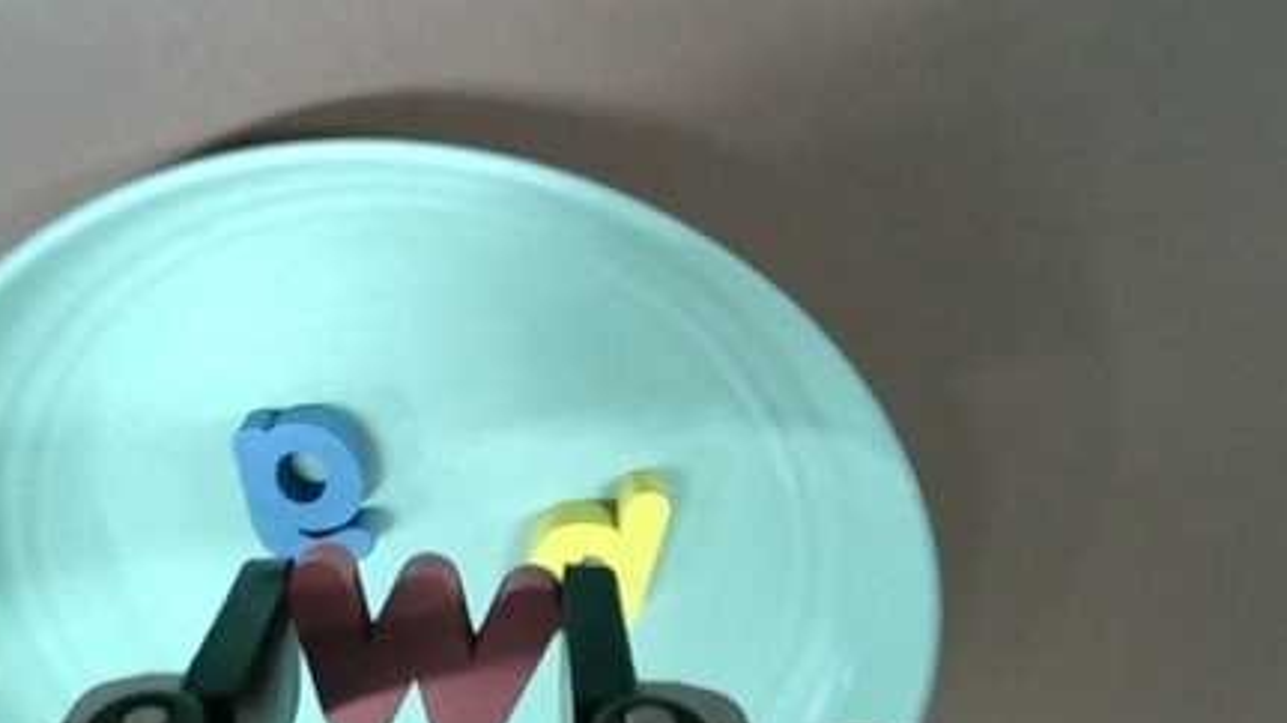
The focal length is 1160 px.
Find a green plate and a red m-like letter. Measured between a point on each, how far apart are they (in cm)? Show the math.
Green plate: pixel (533, 339), depth: about 21.5 cm
Red m-like letter: pixel (473, 673), depth: about 15.3 cm
Difference in the image plane: about 3.9 cm
Depth difference = 21.5 - 15.3 = 6.2 cm
Straight-line distance = sqrt(difference in the image plane^2 + depth difference^2) = sqrt(3.9^2 + 6.2^2) = 7.3 cm
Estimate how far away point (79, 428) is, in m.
0.23
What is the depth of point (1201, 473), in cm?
22.5
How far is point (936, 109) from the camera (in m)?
0.20
